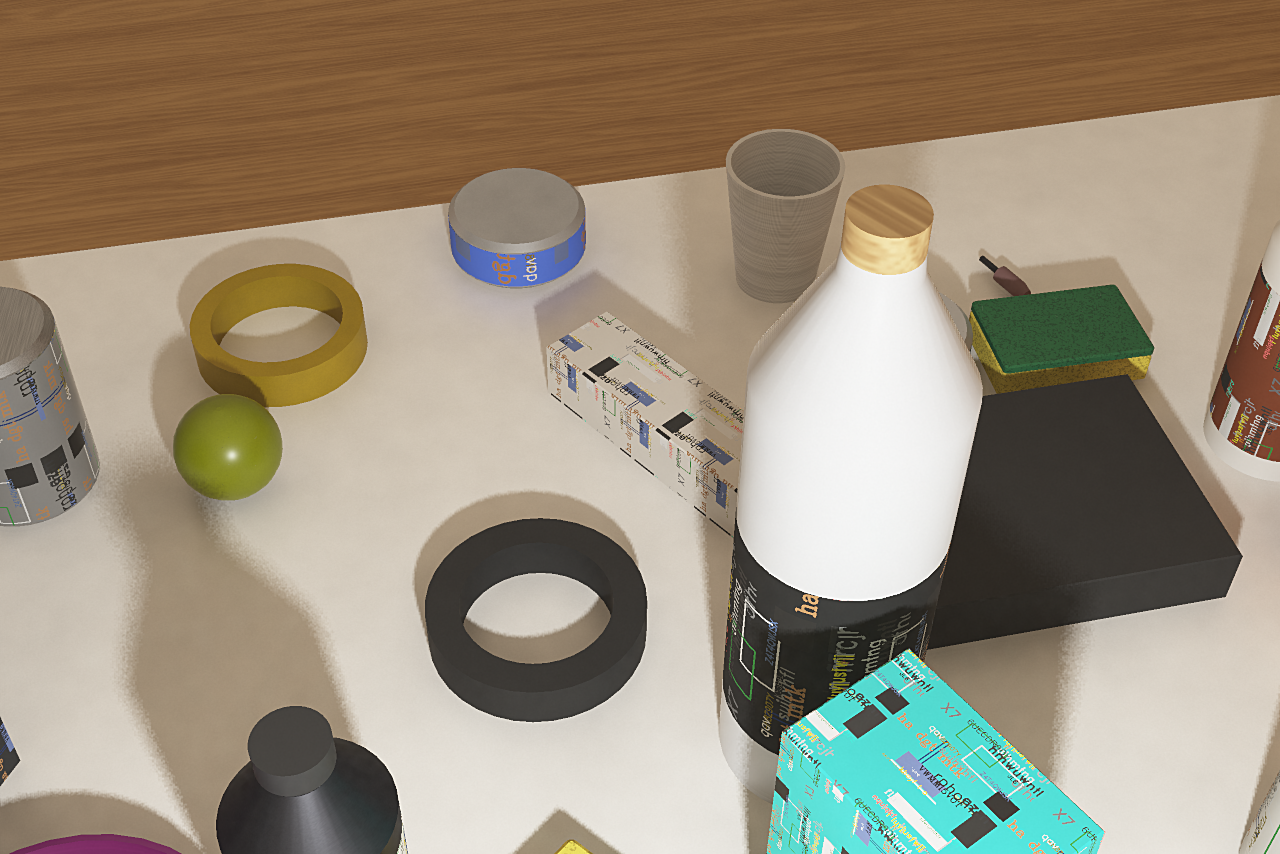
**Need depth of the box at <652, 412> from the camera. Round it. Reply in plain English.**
The box at <652, 412> sits 87 centimeters from the camera.

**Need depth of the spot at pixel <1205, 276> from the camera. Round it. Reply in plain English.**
The spot at pixel <1205, 276> sits 102 centimeters from the camera.

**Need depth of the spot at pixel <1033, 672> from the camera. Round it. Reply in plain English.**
The spot at pixel <1033, 672> sits 80 centimeters from the camera.

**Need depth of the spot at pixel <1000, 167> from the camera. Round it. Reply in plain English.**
The spot at pixel <1000, 167> sits 110 centimeters from the camera.

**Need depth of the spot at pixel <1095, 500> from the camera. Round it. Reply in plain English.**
The spot at pixel <1095, 500> sits 84 centimeters from the camera.

